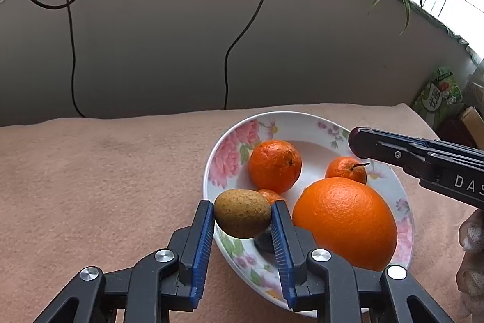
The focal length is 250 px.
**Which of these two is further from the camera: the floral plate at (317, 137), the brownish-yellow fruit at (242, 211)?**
floral plate

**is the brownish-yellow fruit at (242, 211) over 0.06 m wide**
no

